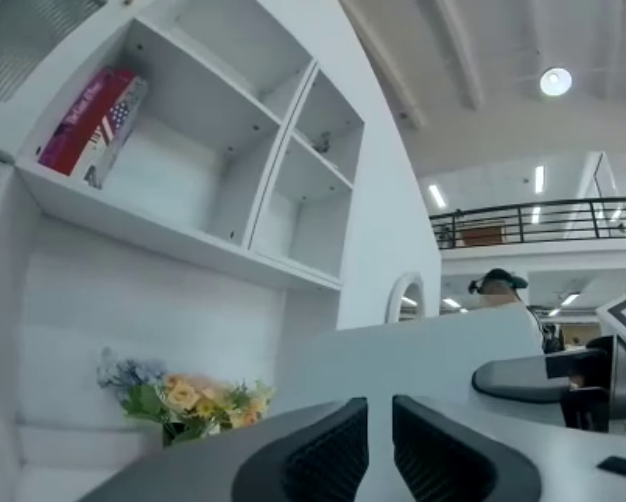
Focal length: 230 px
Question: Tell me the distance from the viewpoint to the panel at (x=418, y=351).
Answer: About 19.0 centimeters.

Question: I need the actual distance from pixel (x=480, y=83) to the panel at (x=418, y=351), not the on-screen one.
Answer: 563.4 centimeters or so.

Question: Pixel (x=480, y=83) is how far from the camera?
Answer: About 344.7 centimeters.

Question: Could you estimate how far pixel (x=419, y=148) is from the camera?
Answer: It's about 495.6 centimeters away.

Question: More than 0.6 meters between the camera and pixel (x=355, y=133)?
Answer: Yes

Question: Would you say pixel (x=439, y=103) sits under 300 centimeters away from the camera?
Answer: No

